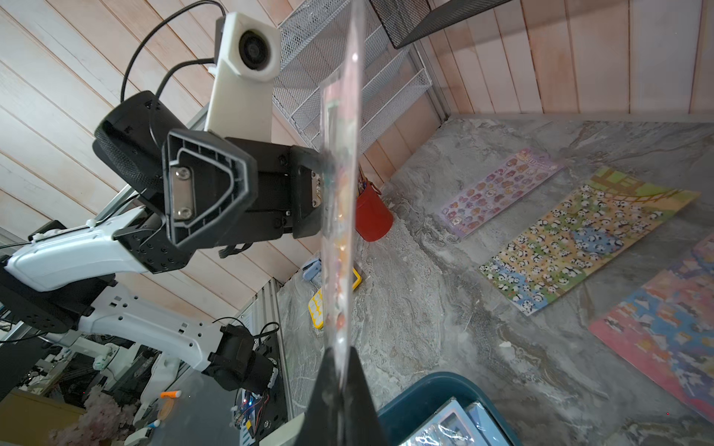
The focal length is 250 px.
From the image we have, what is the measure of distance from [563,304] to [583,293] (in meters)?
0.02

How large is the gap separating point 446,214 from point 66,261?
58.0 cm

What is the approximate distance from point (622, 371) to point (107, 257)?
1.799 feet

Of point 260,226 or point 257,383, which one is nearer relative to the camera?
point 260,226

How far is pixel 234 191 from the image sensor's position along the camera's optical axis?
4.84 inches

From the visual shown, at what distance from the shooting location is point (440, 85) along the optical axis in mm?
729

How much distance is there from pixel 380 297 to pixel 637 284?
336 millimetres

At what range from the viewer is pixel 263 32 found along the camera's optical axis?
0.16 meters

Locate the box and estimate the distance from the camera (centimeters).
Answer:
(433, 385), 27.8 centimeters

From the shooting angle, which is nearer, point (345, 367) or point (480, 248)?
point (345, 367)

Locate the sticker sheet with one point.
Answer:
(341, 192)

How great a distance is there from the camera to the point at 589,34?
15.59 inches

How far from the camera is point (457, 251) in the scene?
1.434 ft

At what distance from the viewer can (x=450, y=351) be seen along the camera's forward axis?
1.139 ft

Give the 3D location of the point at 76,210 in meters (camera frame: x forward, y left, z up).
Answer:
(0.599, 0.638, 0.021)

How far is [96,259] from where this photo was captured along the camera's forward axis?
0.29 meters

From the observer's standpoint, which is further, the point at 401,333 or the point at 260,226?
the point at 401,333

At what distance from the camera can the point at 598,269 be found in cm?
29.6

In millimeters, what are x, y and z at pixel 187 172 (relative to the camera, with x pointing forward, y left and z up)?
(139, 86, 25)
